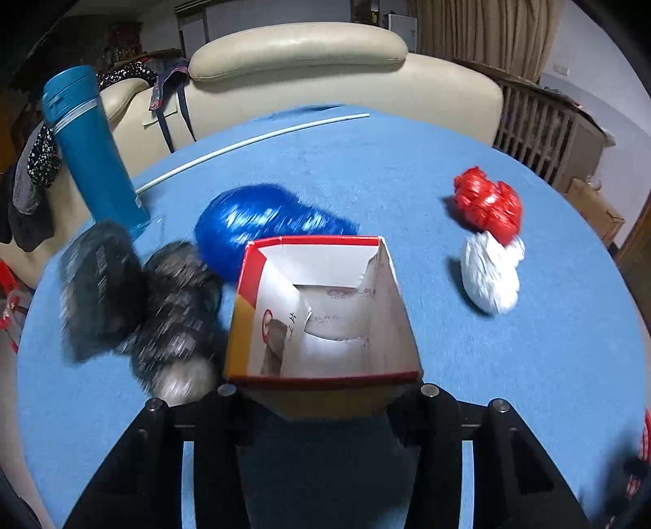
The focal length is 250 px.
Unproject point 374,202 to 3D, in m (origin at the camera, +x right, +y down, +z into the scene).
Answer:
(0.049, -0.076, 0.238)

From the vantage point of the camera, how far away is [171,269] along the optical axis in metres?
0.131

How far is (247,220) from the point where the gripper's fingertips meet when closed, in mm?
80

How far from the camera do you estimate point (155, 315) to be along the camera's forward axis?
0.361 feet

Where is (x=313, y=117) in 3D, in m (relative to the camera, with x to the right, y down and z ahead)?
(-0.025, -0.342, 0.453)

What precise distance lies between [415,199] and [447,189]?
0.186 ft

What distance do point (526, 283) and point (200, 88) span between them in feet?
2.298

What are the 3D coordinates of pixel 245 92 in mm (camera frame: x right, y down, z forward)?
(-186, -436, 443)

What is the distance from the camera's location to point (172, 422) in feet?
0.206

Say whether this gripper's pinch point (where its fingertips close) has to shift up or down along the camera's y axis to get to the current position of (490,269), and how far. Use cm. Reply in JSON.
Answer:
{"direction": "up", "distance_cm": 4.0}

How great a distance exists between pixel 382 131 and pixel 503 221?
32.0 cm

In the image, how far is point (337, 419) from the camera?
110mm

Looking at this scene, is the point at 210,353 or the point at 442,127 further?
the point at 442,127

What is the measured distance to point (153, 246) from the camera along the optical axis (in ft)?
0.708

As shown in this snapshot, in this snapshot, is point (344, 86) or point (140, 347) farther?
point (344, 86)

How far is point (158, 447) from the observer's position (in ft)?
0.148

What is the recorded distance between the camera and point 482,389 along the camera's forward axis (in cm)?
11.9

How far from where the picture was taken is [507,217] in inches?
6.86

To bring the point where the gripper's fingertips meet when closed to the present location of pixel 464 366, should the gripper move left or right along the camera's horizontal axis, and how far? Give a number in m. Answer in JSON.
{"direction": "right", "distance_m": 0.085}

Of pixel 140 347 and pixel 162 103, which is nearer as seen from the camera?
pixel 140 347

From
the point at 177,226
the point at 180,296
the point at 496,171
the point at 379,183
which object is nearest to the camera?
the point at 180,296

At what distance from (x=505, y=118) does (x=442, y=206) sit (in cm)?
209.4

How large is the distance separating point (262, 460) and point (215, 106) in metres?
0.660

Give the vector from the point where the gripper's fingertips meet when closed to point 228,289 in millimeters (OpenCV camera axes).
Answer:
(-71, -27, 44)

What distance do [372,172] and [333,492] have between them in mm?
309

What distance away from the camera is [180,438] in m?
0.062

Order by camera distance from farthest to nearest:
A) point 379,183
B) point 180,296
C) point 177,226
point 379,183 → point 177,226 → point 180,296
